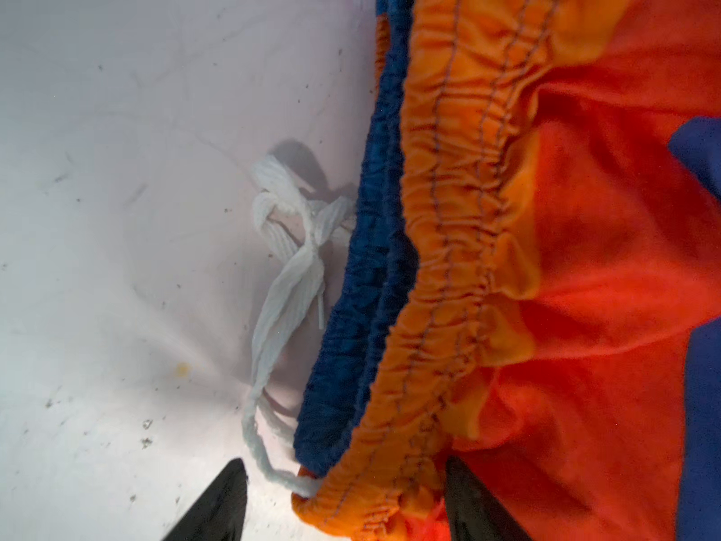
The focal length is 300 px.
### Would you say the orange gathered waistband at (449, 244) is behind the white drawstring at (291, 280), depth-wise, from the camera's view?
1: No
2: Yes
1

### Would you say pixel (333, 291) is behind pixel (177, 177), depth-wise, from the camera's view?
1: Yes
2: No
1

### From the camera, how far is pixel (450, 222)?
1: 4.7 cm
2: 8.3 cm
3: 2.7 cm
2

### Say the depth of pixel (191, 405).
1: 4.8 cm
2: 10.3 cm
2

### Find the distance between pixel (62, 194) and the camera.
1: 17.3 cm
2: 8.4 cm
2

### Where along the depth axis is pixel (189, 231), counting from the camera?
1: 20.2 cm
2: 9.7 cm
2

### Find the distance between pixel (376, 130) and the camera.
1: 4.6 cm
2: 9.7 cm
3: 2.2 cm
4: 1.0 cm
2

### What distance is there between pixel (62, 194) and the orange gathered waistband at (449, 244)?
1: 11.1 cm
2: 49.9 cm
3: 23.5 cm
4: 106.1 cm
1

